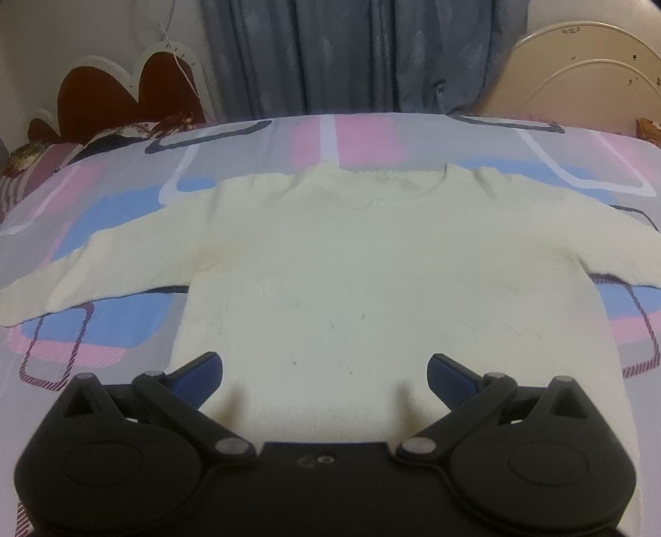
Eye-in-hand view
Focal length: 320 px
Please tell me the depth of the point at 480,262 as seen from the camera. A rough figure will do. Answer in a sentence. That's 26 centimetres.
Compute the depth of the point at 244,413 in camera coordinates. A rough figure will do. Answer in a sentence. Its depth is about 19 centimetres.
How much distance separates the camera from the point at 382,70? A rough figure will do. Answer in a sentence. Its depth is about 110 centimetres.
Of the point at 404,195 and the point at 316,7, which one is farther from the camera? Tell me briefly. The point at 316,7.
